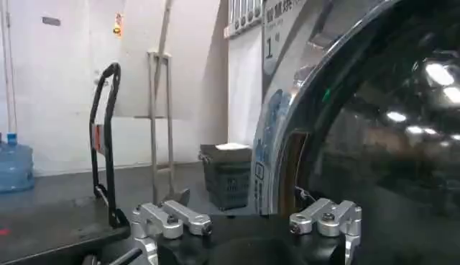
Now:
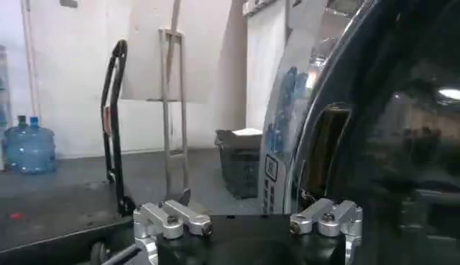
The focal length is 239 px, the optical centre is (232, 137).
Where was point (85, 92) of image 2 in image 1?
[67, 108]
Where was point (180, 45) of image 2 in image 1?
[167, 66]
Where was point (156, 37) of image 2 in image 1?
[144, 59]
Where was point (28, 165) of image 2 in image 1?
[3, 184]
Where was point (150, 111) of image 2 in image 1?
[136, 127]
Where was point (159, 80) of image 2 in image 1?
[147, 98]
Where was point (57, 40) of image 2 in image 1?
[38, 57]
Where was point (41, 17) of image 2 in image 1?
[22, 34]
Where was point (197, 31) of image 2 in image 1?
[182, 53]
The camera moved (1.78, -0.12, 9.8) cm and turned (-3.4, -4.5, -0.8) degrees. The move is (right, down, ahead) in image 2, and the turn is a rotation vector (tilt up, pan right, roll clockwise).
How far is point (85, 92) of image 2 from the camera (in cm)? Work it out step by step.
Same point in image 1: (67, 108)
Lens distortion: small
Corrected for the turn = (67, 108) rotated by (3.4, 4.5, 0.8) degrees = (93, 93)
Parallax in x = 93 - 85 = 8 px, too small to triangulate
Estimated depth ≈ 267.9 cm
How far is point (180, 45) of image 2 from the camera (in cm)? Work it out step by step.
Same point in image 1: (167, 66)
Lens distortion: small
Corrected for the turn = (167, 66) rotated by (3.4, 4.5, 0.8) degrees = (187, 51)
Parallax in x = 187 - 180 = 7 px, too small to triangulate
Estimated depth ≈ 129.2 cm
